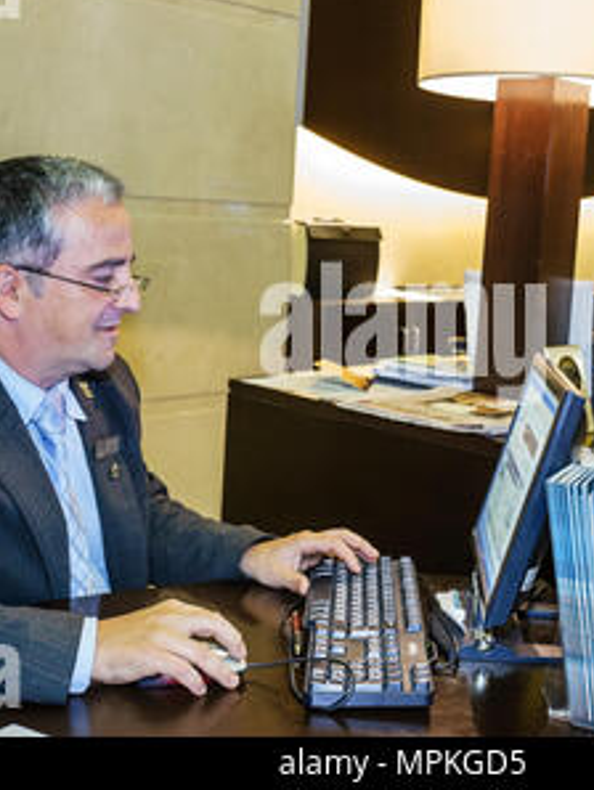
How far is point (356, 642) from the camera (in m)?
1.28
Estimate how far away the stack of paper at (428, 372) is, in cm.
268.4
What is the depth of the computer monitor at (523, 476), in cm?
126.8
